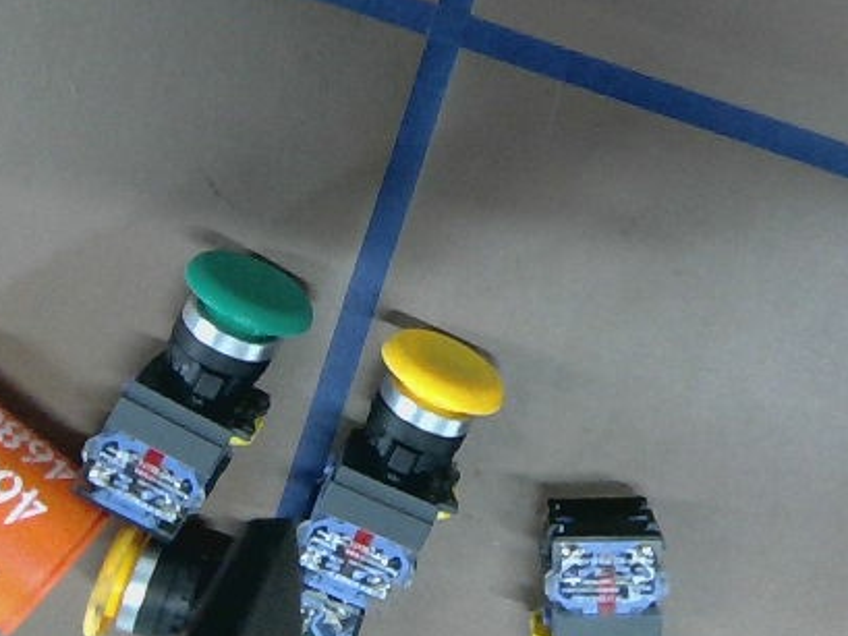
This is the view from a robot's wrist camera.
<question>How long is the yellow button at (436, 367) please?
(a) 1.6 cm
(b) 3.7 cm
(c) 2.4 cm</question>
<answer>(b) 3.7 cm</answer>
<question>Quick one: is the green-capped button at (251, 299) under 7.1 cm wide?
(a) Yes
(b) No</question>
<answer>(a) Yes</answer>
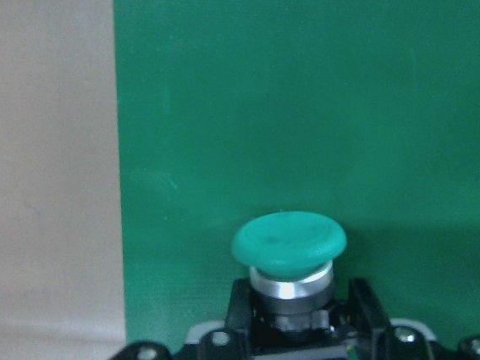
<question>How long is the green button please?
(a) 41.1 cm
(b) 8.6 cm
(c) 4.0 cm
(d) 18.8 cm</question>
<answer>(c) 4.0 cm</answer>
